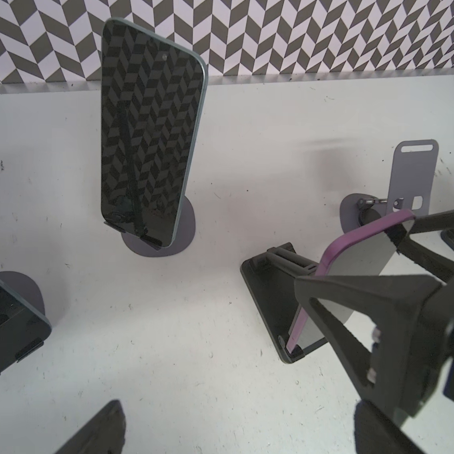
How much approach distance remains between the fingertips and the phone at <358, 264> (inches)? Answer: 3.8 inches
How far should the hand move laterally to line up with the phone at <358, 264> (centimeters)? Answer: 8.2 centimeters to the right
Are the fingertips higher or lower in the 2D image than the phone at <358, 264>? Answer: lower
